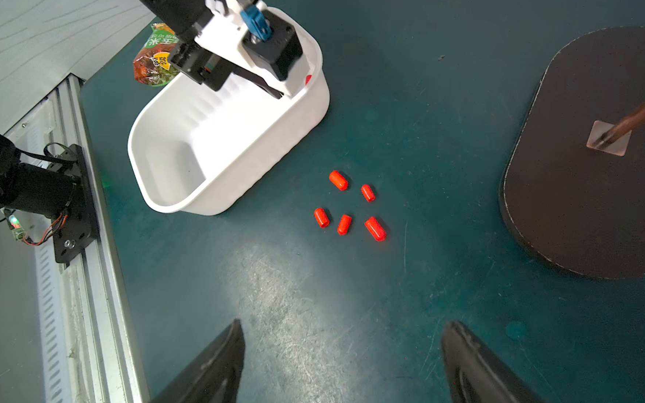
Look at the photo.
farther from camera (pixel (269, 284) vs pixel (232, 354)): Pixel (269, 284).
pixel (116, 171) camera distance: 435 millimeters.
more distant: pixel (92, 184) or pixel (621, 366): Pixel (92, 184).
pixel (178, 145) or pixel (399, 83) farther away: Pixel (178, 145).
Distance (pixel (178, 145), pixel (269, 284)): 243 millimeters.
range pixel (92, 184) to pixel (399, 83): 510 millimeters.
